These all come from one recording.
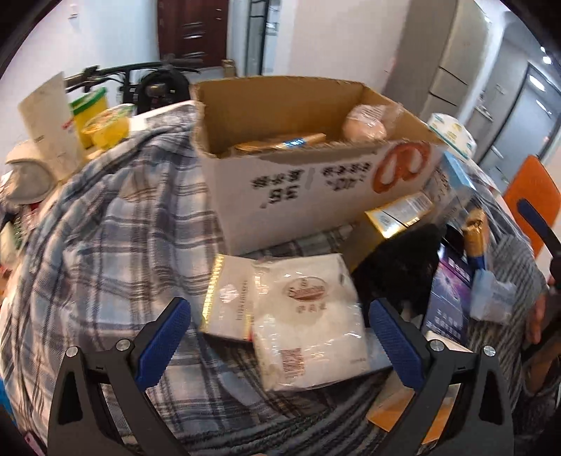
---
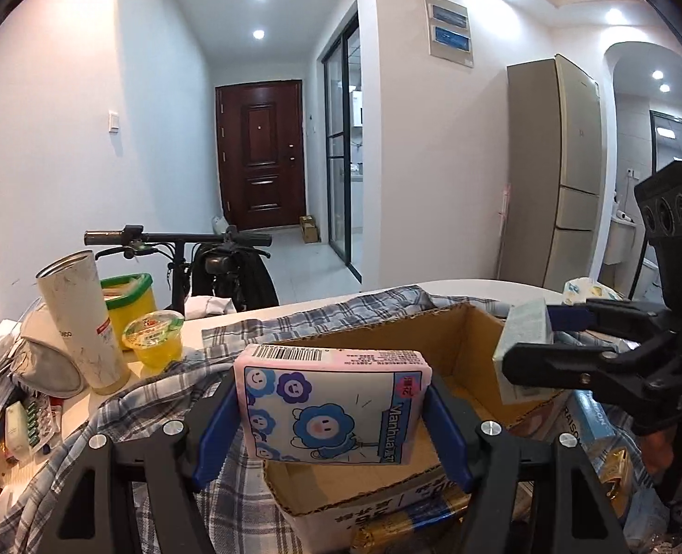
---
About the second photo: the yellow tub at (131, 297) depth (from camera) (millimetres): 310
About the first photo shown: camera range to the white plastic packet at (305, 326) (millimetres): 104
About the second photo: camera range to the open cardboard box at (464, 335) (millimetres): 264
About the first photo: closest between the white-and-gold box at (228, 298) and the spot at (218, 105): white-and-gold box at (228, 298)
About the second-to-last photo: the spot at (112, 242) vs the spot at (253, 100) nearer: spot at (112, 242)
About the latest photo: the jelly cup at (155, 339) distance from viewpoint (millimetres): 273
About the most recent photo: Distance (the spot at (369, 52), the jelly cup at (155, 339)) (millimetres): 1715
